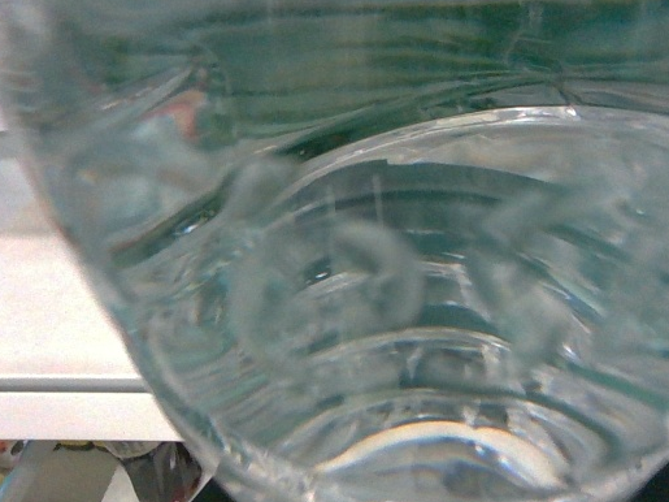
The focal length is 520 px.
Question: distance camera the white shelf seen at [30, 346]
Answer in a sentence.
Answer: The camera sees the white shelf seen at [30, 346] at a depth of 313 mm.

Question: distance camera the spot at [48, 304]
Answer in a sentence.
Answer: The camera sees the spot at [48, 304] at a depth of 343 mm.

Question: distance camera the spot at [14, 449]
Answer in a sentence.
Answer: The camera sees the spot at [14, 449] at a depth of 512 mm.

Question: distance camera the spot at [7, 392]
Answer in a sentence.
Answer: The camera sees the spot at [7, 392] at a depth of 296 mm.

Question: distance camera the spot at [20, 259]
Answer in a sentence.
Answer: The camera sees the spot at [20, 259] at a depth of 390 mm.

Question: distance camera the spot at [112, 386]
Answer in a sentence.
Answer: The camera sees the spot at [112, 386] at a depth of 287 mm.

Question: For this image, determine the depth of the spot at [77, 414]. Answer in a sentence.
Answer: The spot at [77, 414] has a depth from the camera of 292 mm.

